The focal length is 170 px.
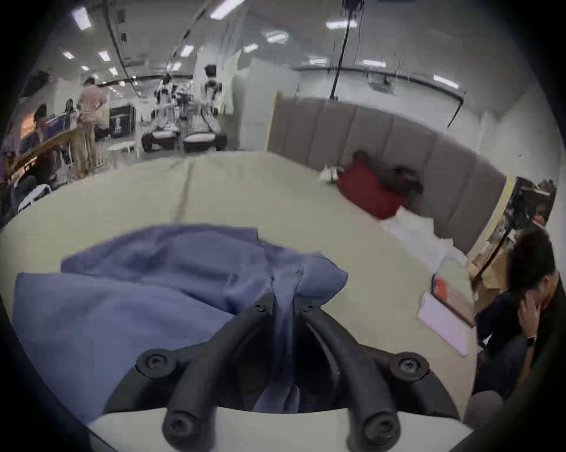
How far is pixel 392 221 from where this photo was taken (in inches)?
17.13

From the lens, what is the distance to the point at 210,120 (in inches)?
84.70

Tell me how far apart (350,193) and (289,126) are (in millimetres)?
503

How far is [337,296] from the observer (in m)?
0.209

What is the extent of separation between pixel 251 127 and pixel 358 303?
10.085ft

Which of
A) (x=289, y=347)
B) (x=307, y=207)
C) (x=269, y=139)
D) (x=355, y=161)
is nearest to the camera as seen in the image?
(x=289, y=347)

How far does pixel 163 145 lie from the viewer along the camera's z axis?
237.7cm

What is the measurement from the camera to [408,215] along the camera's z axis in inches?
17.44

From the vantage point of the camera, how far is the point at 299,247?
282mm

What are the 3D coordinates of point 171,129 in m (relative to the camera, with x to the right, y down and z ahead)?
(-2.200, -1.896, 2.448)

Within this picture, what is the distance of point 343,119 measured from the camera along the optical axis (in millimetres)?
557

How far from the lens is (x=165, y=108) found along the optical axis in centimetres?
203.1

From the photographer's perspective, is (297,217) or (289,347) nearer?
(289,347)

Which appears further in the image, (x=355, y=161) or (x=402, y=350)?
(x=355, y=161)

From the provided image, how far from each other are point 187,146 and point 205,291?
2.754m

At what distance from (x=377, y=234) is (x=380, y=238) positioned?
1.5cm

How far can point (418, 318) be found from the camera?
0.605ft

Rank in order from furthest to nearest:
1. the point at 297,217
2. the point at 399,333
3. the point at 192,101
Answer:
the point at 192,101 > the point at 297,217 > the point at 399,333

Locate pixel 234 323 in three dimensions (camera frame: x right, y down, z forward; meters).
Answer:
(-0.025, 0.050, 0.075)

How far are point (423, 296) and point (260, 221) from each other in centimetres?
34.8

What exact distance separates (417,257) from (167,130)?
3.855 meters

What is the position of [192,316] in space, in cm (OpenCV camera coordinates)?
(-8.2, 8.2, 12.3)

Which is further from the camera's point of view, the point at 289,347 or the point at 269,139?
the point at 269,139
